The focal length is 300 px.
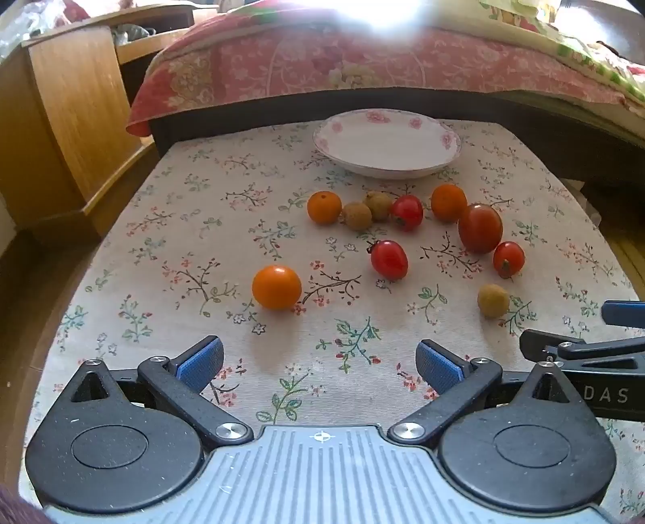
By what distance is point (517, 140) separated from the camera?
1.260 feet

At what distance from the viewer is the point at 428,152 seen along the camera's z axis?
0.344 meters

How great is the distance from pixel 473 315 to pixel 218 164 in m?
0.354

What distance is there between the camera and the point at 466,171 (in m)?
0.328

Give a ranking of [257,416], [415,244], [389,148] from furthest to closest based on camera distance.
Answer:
[389,148] → [415,244] → [257,416]

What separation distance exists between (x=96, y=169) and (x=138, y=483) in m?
0.903

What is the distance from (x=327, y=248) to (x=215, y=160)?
0.244 meters

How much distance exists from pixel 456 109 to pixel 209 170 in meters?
0.402

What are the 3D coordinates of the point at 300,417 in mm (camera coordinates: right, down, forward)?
(-12, 87, 165)

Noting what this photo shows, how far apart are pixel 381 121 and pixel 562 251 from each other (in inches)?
11.64

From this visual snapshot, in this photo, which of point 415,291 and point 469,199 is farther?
point 469,199

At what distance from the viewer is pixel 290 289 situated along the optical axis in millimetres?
206

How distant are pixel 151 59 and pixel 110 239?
0.968 m

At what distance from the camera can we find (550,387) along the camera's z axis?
70 mm

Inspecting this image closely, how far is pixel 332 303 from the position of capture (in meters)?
0.220

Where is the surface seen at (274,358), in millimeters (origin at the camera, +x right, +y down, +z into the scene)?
(-31, 57, 193)

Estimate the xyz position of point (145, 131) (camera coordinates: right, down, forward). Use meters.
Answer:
(-0.309, -0.248, 0.422)

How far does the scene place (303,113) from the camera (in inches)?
17.03

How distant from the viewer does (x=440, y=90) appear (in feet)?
1.301

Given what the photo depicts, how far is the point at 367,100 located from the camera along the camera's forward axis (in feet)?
1.370

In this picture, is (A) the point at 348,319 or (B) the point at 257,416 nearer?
(B) the point at 257,416

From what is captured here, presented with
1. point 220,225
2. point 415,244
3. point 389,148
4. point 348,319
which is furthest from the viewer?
point 389,148

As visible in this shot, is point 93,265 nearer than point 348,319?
No
